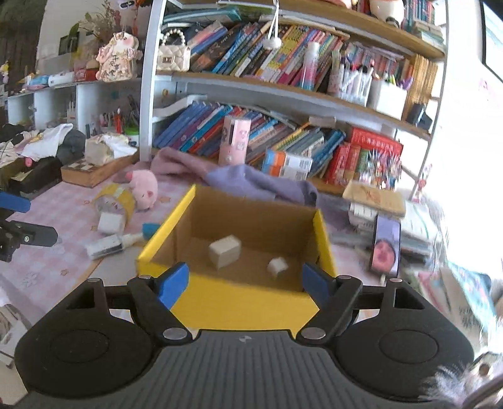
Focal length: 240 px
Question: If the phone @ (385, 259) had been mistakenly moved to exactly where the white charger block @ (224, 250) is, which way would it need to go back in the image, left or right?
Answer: right

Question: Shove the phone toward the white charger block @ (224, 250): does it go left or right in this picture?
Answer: left

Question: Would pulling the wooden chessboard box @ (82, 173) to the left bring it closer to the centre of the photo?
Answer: no

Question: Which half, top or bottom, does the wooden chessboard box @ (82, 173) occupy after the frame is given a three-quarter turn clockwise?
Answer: bottom

